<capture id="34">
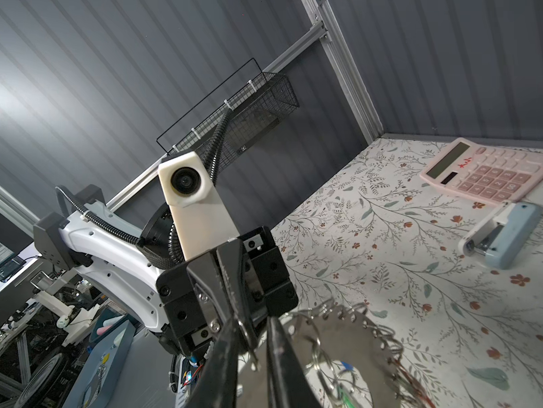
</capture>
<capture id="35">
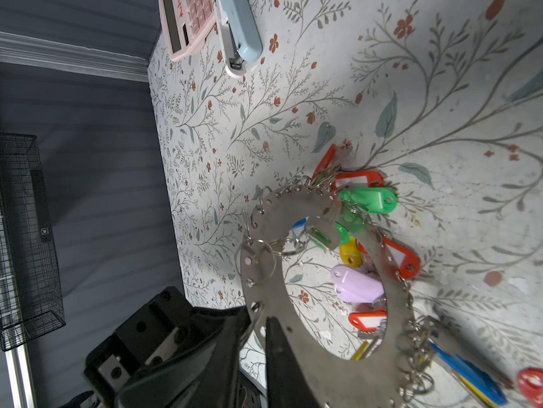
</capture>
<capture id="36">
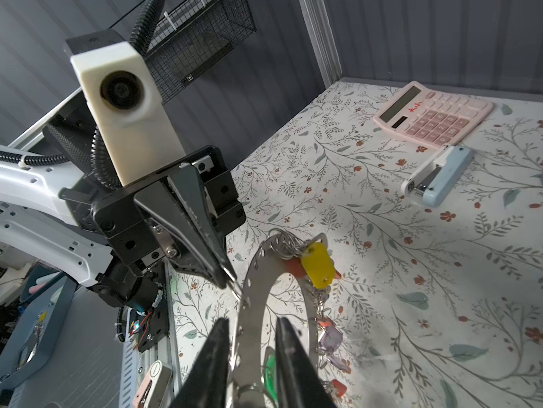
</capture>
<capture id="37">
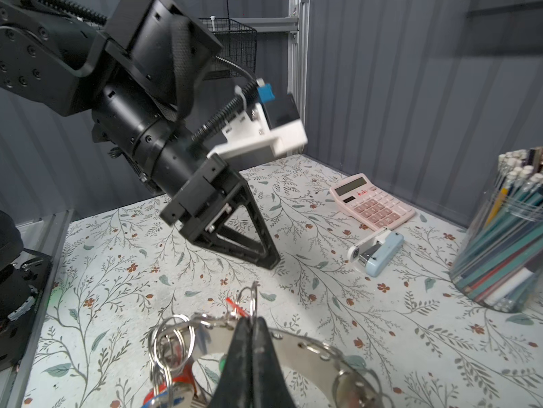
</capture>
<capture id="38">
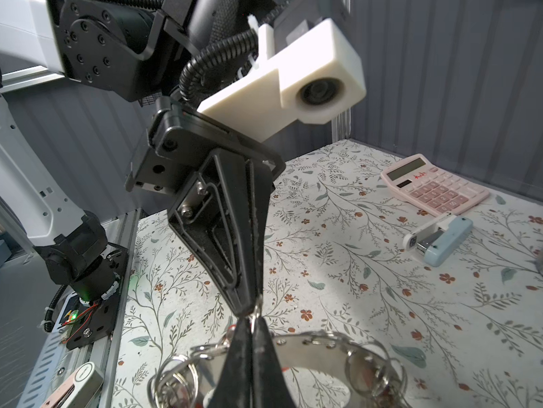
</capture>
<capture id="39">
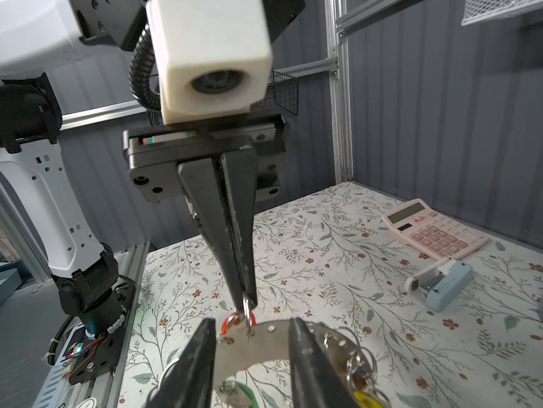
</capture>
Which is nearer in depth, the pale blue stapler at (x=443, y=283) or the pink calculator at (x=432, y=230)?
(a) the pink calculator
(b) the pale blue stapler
(b)
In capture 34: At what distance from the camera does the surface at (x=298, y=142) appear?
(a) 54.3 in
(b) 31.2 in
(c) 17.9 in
(b)
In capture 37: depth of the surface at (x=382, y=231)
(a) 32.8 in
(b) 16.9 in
(b)
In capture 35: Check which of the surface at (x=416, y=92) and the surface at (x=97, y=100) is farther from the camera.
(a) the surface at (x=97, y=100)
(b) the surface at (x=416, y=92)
(a)
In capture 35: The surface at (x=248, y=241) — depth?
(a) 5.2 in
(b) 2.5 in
(a)
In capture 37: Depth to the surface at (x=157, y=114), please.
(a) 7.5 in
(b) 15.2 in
(a)
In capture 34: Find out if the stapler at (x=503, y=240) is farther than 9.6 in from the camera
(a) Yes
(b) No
(a)
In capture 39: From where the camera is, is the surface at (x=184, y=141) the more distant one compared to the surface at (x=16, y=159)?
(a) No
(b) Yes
(a)
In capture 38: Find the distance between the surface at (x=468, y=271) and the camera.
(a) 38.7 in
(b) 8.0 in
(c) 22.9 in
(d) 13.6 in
(d)
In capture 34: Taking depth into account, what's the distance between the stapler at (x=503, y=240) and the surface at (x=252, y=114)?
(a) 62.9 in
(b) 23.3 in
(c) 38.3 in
(b)
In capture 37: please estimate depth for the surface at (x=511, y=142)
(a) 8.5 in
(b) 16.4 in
(b)
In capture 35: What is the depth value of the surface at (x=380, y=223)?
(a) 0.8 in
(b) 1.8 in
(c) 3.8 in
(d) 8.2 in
(d)
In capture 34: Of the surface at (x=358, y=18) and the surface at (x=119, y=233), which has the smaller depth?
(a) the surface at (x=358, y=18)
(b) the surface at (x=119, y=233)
(b)
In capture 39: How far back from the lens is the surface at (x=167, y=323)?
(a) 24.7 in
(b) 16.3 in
(b)
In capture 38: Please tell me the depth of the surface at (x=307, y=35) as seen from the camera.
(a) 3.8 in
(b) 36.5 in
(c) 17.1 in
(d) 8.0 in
(a)
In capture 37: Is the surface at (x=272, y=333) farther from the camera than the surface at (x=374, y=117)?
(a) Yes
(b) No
(b)
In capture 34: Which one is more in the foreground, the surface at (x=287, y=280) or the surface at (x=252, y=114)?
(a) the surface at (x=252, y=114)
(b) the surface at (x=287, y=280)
(b)
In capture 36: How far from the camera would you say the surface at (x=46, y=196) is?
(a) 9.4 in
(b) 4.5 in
(a)
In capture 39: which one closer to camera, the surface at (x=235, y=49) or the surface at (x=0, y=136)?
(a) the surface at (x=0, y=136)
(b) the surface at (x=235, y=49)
(b)
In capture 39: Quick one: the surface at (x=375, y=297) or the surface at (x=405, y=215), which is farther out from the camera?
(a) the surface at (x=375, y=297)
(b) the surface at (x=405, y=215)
(b)
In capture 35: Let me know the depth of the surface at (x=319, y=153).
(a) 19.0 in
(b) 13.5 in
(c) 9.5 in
(c)
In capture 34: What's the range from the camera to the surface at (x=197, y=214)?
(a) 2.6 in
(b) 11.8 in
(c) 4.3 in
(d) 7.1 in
(d)
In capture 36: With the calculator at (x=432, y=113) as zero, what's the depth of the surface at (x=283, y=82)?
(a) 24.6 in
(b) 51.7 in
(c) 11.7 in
(c)
